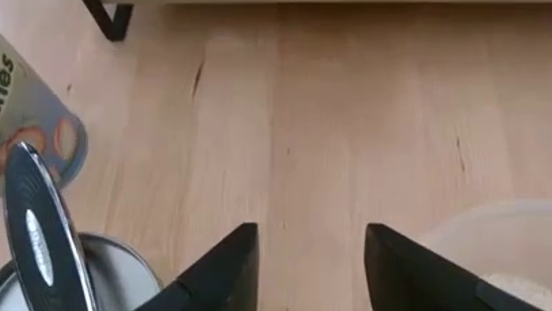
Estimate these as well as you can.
Compare the depth of the surface at [64, 243] and the surface at [530, 113]. Which is farther? surface at [530, 113]
What depth would a depth sensor at the camera report for the surface at [114, 264] (cm)? Round it. Leave out the unit. 14
Please tell me the depth of the surface at [235, 220] as seen from the camera. In cm, please. Round it. Leave out the unit. 25
From the camera, how far is the surface at [335, 228] (cm)? Round it. Leave out the unit. 24
For this image, determine the depth of the surface at [338, 124]. In cm, please. Round it. Leave out the unit. 27
Can you tell how far the surface at [233, 193] is from the camera (cm)? Round it. Leave out the unit. 26
